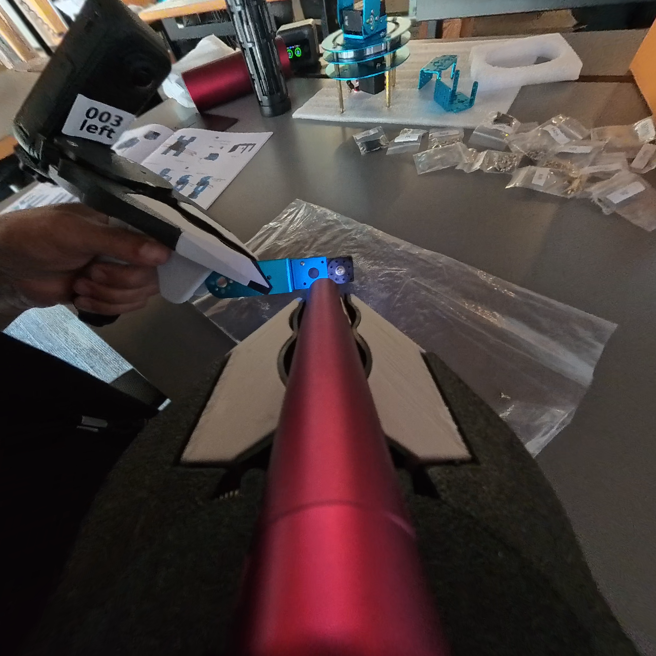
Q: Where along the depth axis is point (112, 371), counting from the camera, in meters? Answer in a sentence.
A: Looking through the camera, point (112, 371) is about 1.229 meters away.
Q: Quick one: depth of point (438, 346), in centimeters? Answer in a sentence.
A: The z-distance from the camera to point (438, 346) is 20.1 centimeters.
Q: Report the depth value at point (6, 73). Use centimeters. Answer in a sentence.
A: Point (6, 73) has a depth from the camera of 128.0 centimeters.
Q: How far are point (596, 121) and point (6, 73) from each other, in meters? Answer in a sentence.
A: The direct distance between point (596, 121) and point (6, 73) works out to 2.254 meters.
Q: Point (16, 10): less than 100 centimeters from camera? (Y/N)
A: N
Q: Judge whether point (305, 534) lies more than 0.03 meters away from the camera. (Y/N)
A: Y
